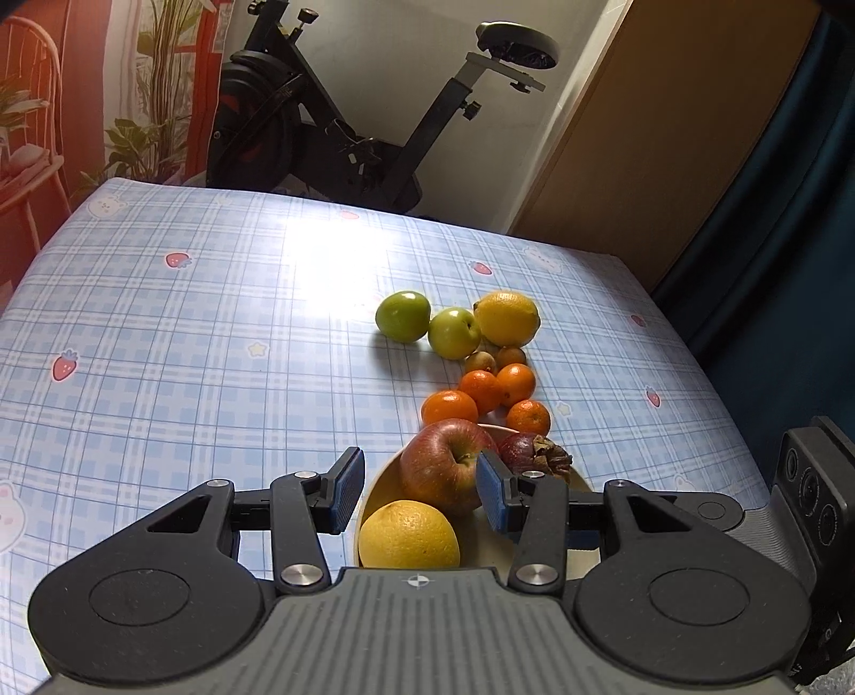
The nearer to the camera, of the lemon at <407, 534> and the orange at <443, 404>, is the lemon.
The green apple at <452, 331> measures 44 mm across.
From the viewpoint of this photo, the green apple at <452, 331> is 333 mm away.
